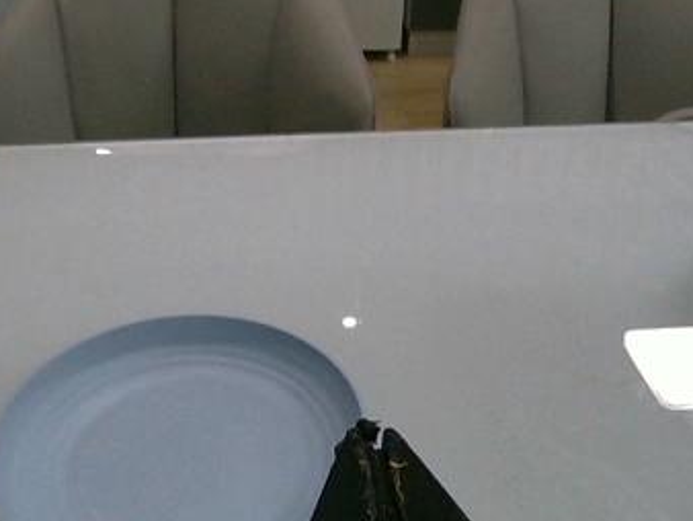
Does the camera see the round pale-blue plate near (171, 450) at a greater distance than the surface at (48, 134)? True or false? false
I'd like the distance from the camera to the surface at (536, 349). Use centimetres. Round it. 54 cm
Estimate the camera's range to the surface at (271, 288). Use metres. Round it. 0.59 m
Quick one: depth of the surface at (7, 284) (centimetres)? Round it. 59 cm
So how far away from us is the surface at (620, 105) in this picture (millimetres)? 1032 mm
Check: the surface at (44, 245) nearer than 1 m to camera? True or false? true
